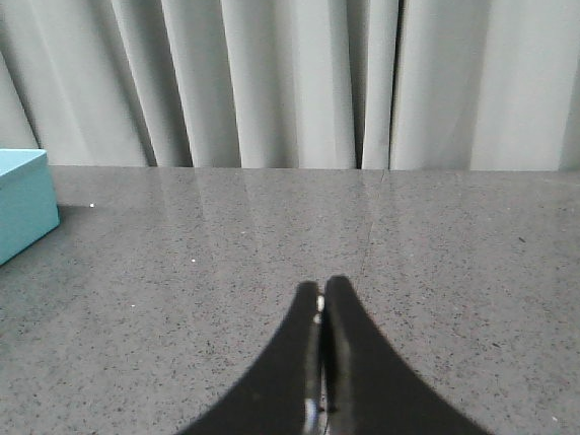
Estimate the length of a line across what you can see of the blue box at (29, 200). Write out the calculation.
Real size ≈ 12.0 cm
Edges: (29, 149), (29, 244)
Size in pixels = 244 - 149 = 95 px
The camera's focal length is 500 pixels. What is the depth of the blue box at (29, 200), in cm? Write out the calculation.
Distance = focal length * real size / size in pixels = 500 * 12.0 / 95 = 63.2 cm
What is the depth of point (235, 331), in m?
0.452
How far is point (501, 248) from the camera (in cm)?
53.6
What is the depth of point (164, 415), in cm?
37.3
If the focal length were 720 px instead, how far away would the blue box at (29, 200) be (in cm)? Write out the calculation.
Distance = focal length * real size / size in pixels = 720 * 12.0 / 95 = 90.9 cm
